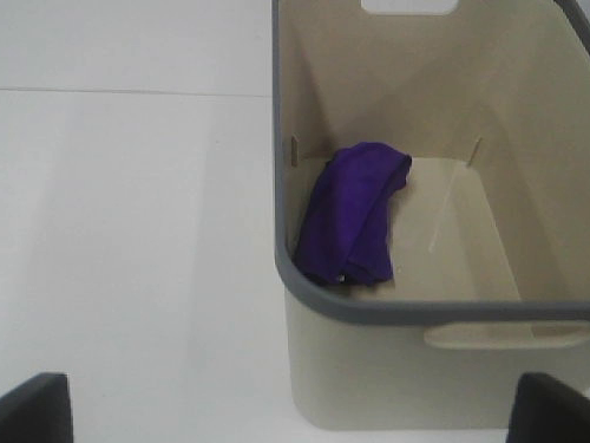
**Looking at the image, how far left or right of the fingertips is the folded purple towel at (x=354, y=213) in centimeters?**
right by 6.6

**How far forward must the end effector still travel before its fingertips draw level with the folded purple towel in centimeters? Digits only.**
41.8

